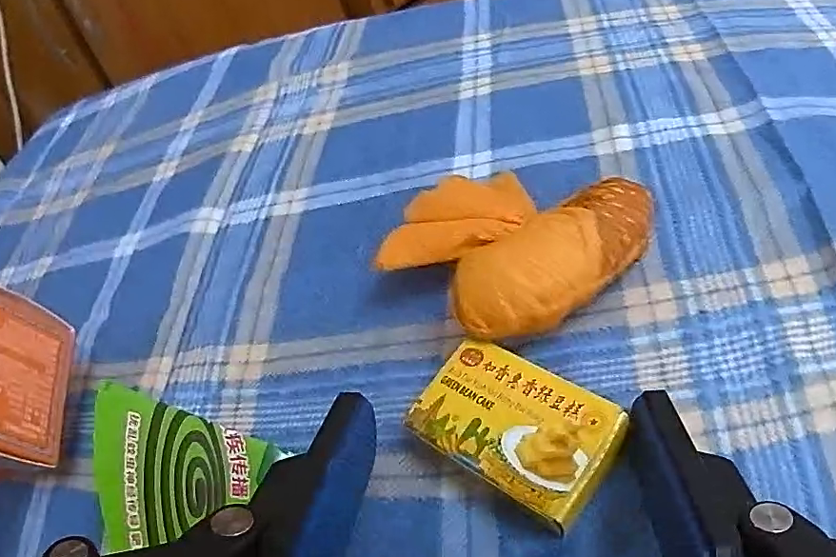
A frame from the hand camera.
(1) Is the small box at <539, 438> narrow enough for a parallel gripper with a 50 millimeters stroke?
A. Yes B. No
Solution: A. Yes
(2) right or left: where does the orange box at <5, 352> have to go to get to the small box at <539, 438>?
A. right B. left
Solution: A. right
